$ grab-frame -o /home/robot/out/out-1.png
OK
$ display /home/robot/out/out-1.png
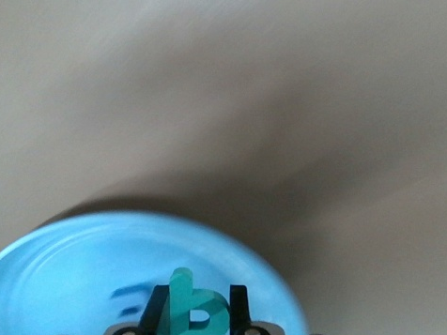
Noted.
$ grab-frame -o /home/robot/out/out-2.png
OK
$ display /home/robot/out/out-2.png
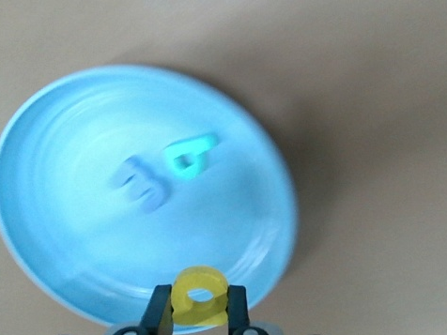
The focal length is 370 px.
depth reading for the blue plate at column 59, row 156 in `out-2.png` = 0.239 m
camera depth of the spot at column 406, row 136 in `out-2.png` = 0.225 m
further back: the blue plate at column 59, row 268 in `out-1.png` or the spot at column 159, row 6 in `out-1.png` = the blue plate at column 59, row 268 in `out-1.png`
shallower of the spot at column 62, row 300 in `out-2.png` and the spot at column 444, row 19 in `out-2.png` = the spot at column 444, row 19 in `out-2.png`
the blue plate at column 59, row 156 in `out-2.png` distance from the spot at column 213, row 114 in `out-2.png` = 0.109 m
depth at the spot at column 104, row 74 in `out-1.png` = 0.176 m
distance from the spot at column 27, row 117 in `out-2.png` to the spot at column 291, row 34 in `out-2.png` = 0.163 m
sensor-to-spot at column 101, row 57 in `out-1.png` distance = 0.173 m
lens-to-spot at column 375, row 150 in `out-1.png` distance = 0.194 m
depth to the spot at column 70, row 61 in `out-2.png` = 0.222 m
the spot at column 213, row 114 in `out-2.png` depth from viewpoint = 0.214 m
